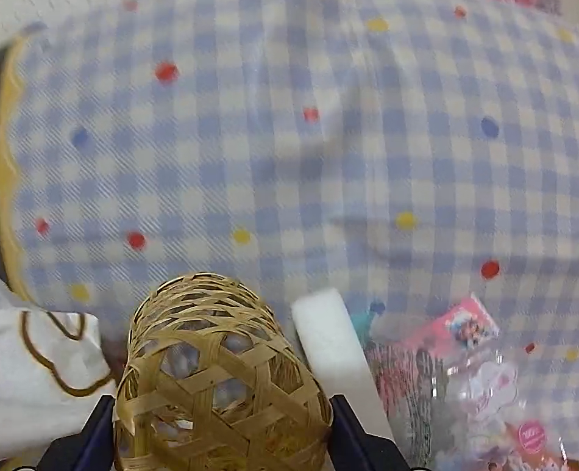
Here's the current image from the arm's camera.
How much distance separates the camera from the point at (x=431, y=253)? Answer in cm. Return JSON. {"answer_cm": 24.7}
Is the point at (x=386, y=166) nearer to the camera than the point at (x=326, y=306), or the other way round? Return JSON. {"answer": "point at (x=326, y=306)"}
I'm trying to figure out if the point at (x=387, y=331) or the point at (x=390, y=91) is closer to the camera. Which? Return JSON. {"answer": "point at (x=390, y=91)"}
Checking: how far is the point at (x=159, y=351) from my camera right now? Answer in cm. Return JSON. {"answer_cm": 9.7}
Estimate depth: the point at (x=119, y=25). Answer in cm. Return JSON. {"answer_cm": 23.1}
What's the spatial distance between the point at (x=159, y=351) and the point at (x=387, y=331)? Answer in cm. Return JSON. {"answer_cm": 20.7}
